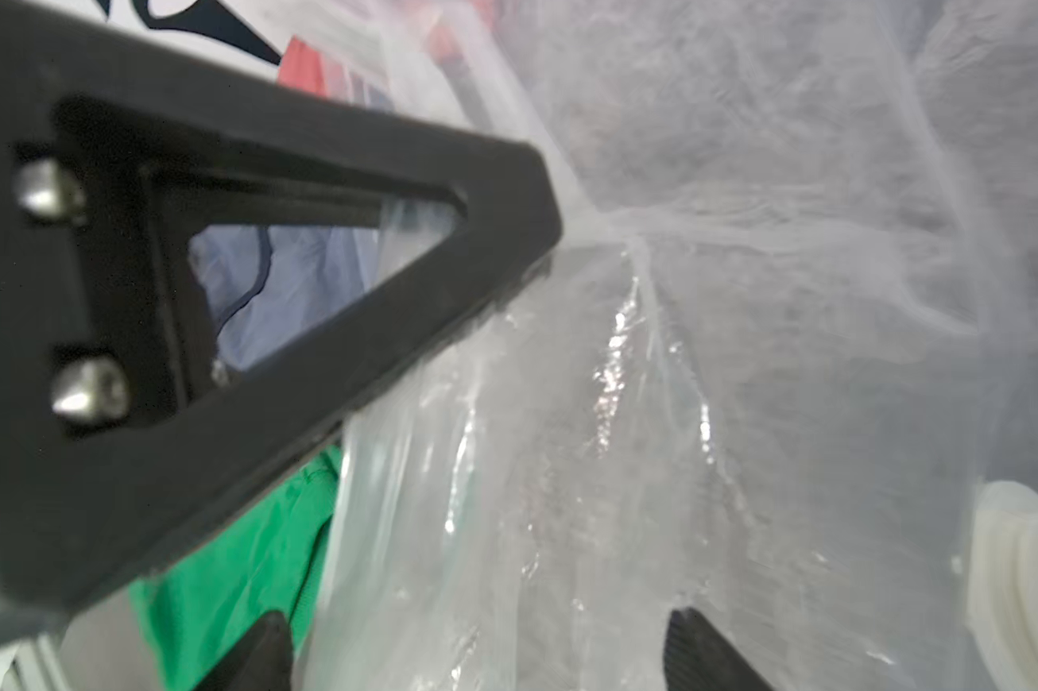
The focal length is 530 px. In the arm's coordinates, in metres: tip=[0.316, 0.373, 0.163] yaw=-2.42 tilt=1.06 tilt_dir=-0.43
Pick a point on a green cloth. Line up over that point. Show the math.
Green cloth: at (203, 611)
Where the gripper would land: (498, 633)
Offset right in the picture ≈ -0.320 m
Offset up in the picture ≈ -0.001 m
Picture right, in the arm's axes = (cos(yaw), sin(yaw)) = (cos(-2.42), sin(-2.42)) = (-0.751, -0.661)
Picture up, in the arm's axes = (-sin(yaw), cos(yaw)) = (0.661, -0.751)
Move = offset right * picture right + offset up * picture up = -0.320 * (-0.751, -0.661) + (-0.001) * (0.661, -0.751) = (0.240, 0.212) m
Target = tip + move = (0.316, 0.373) + (0.240, 0.212) = (0.556, 0.585) m
Length of the move = sqrt(0.240^2 + 0.212^2) = 0.320 m
Already lined up (within 0.02 m)? 0.320 >= 0.02, so no
